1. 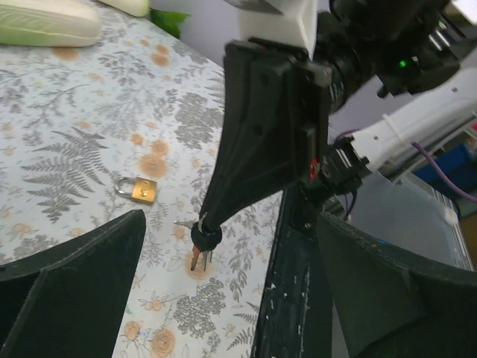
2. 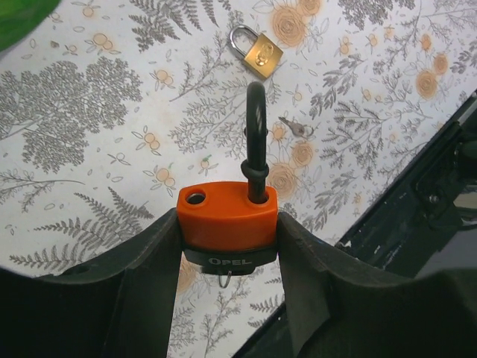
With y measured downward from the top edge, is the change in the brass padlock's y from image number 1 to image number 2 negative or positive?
negative
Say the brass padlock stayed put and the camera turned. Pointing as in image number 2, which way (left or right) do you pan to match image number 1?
right
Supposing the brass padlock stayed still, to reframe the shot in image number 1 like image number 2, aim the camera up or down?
down
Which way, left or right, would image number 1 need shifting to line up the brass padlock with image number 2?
right
